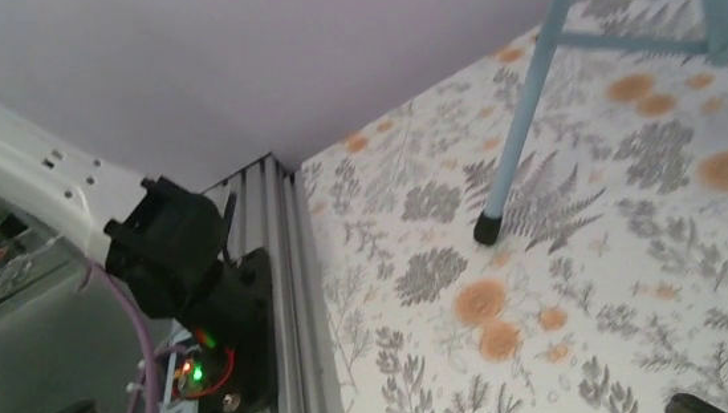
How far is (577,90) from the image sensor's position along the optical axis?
21.35 inches

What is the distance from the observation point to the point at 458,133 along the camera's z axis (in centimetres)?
59.2

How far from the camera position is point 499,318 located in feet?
1.287

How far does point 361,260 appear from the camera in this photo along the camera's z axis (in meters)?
0.517

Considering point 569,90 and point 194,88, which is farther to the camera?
point 194,88

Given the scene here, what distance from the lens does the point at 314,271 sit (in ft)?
1.780

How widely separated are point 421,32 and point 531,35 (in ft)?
0.438

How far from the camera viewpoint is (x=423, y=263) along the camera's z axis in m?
0.472

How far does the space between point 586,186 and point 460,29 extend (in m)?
0.351

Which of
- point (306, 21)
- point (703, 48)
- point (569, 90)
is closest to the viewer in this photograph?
point (703, 48)

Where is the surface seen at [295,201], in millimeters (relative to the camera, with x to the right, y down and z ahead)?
(-82, -6, 683)

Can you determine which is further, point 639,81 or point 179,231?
point 639,81

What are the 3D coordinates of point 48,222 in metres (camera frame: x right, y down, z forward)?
(-0.229, 0.012, 0.417)

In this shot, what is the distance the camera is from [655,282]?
0.351 metres

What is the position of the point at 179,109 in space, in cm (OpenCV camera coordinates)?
(-22.9, -12.0, 72.0)

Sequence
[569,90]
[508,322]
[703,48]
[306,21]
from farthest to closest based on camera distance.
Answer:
[306,21]
[569,90]
[703,48]
[508,322]

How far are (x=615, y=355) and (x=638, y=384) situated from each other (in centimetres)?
2.3

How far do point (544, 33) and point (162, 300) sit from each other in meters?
0.334

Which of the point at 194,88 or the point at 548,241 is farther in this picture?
the point at 194,88

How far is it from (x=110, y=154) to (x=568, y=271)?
1.928ft

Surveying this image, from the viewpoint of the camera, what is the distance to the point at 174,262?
0.419 metres

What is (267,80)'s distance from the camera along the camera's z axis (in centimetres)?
71.8

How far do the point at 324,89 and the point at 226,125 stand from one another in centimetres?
13.4
